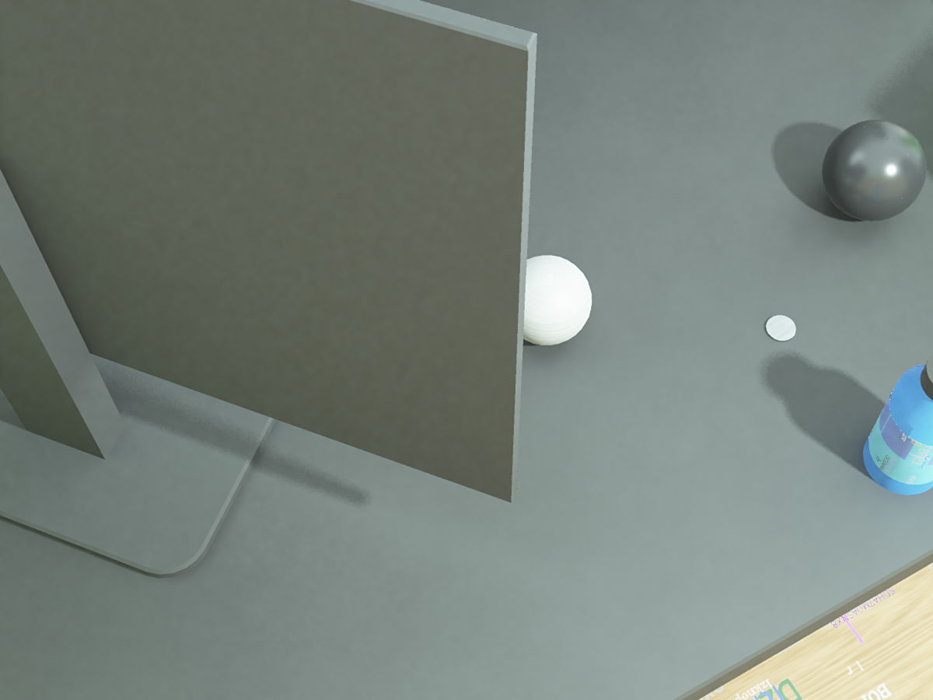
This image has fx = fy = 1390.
The point at (805, 353) vs the point at (257, 307): how much deeper into the scene is the first? No need to be exact. Reply in plain English.
Answer:
by 23 cm
how far away is the ball at (874, 169) from the camera in this shot
No need to be exact. Reply in plain English.
Answer:
It's about 89 cm away.
From the camera, how far is the coin at (780, 328)? No need to be exact. Reply in plain English.
Answer:
Maybe 90 cm.
If I'm looking through this camera, how far away is the point at (108, 642)? No need to be exact. Reply in plain English.
Answer:
Approximately 80 cm.
